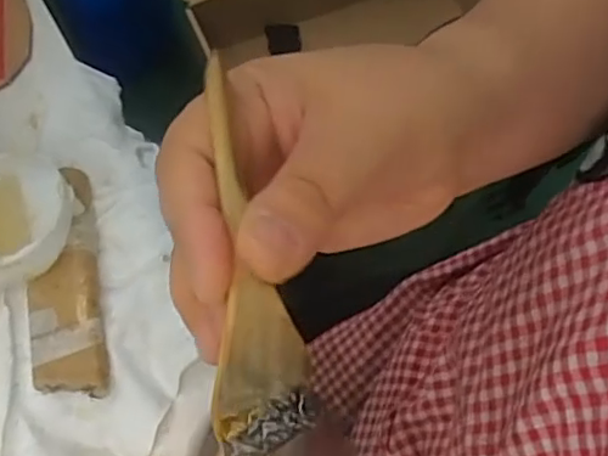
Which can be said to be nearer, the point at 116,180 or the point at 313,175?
the point at 313,175

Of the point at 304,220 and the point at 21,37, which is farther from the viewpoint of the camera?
the point at 21,37

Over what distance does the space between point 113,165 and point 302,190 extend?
0.961ft

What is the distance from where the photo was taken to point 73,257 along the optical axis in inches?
16.37

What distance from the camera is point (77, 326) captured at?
401 millimetres

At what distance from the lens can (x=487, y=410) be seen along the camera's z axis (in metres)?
0.327

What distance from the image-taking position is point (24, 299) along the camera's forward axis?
41.6 centimetres

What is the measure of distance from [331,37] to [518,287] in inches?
22.57

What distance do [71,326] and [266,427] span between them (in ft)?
0.835

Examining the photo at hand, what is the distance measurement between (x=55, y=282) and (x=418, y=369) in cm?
24.4

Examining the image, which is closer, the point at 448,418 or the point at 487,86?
the point at 487,86

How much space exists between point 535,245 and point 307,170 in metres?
0.165

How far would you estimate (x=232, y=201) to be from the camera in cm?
19.7

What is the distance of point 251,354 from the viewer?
18.4 centimetres

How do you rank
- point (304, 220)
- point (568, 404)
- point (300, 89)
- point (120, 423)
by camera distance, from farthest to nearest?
1. point (120, 423)
2. point (568, 404)
3. point (300, 89)
4. point (304, 220)

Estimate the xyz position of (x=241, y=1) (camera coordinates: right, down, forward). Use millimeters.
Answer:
(-67, -241, 762)

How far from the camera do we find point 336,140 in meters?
0.208

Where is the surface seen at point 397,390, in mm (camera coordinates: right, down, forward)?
(63, 111, 489)

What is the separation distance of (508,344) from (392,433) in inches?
5.42

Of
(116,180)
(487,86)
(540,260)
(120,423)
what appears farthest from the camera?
(116,180)

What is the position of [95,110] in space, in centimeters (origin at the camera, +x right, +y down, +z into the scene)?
(-14.0, -7.9, 47.3)

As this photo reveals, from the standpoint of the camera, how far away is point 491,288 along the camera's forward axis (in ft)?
1.167

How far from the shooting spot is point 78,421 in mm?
402
